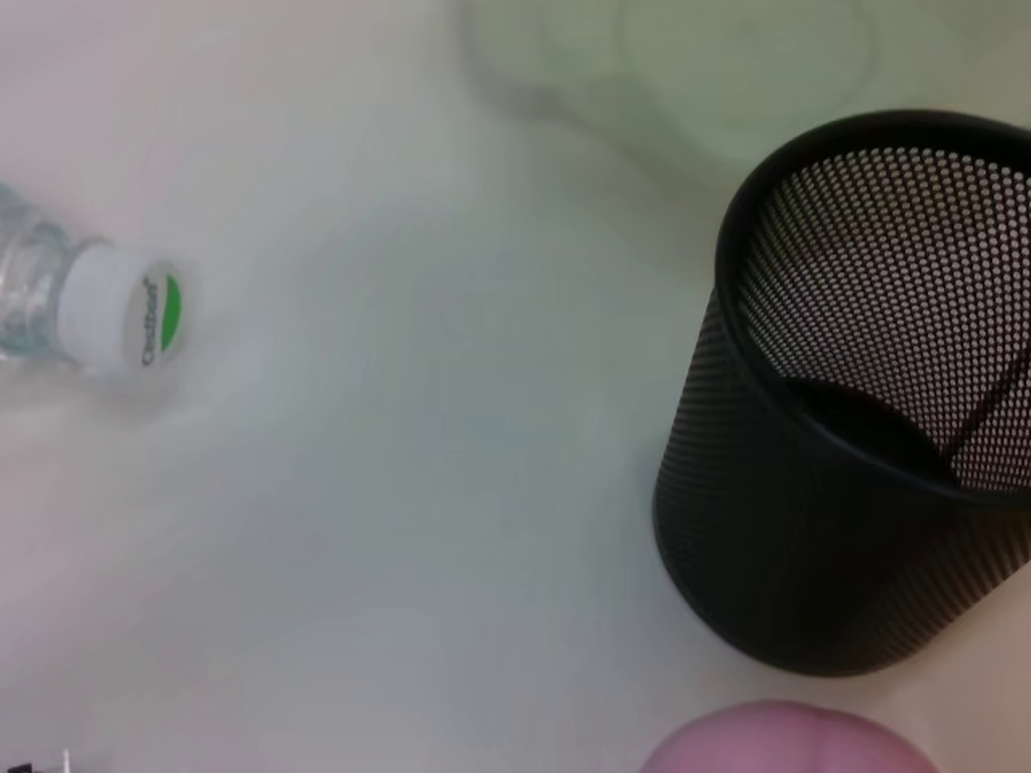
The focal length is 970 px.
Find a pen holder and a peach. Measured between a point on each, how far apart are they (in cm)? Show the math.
Pen holder: at (854, 467), depth ≈ 15.5 cm
Peach: at (790, 744), depth ≈ 22.0 cm
Gap across the image ≈ 6.7 cm
Depth gap = 22.0 - 15.5 = 6.5 cm
Total distance = √(gap across the image² + depth gap²) = √(6.7² + 6.5²) = 9.3 cm
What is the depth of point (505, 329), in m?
0.289
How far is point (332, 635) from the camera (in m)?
0.241
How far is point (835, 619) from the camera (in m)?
0.207
